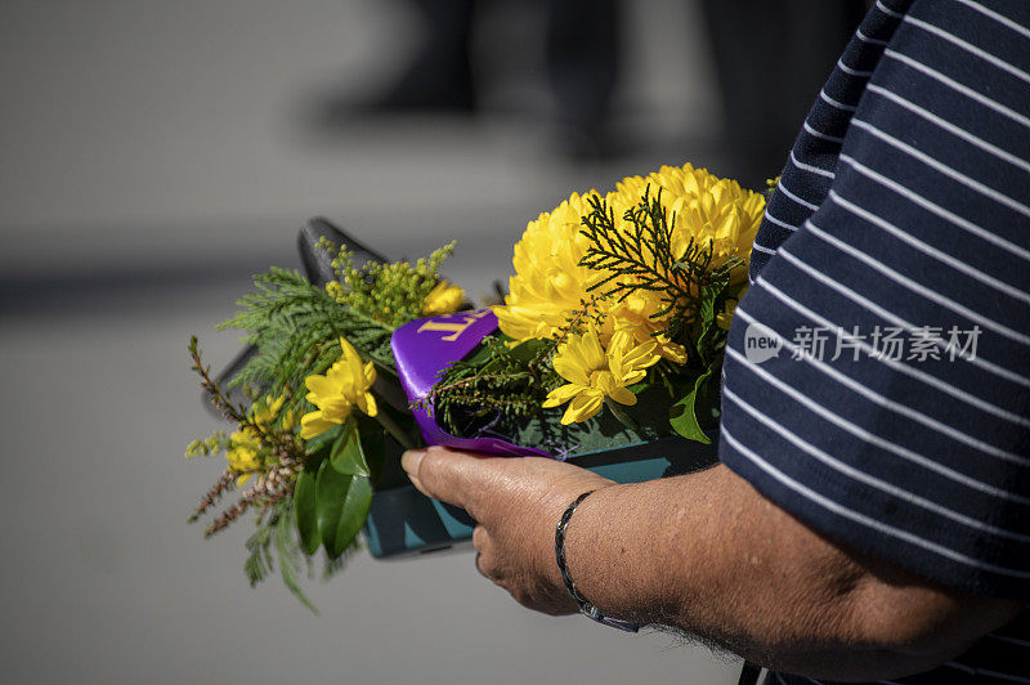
The actual distance between the floral arrangement at (504, 389) and the teal container at (455, 527) is close to 116 millimetres.
The cedar sprig at (654, 264) and pixel (1029, 272) sit about 189 millimetres from each other.
distance from the purple ribbon at (430, 363) to pixel (697, 386) is roughly 155 millimetres
The black beaded bracelet at (568, 578) lies at a distance from pixel (613, 431) of about 96 millimetres.
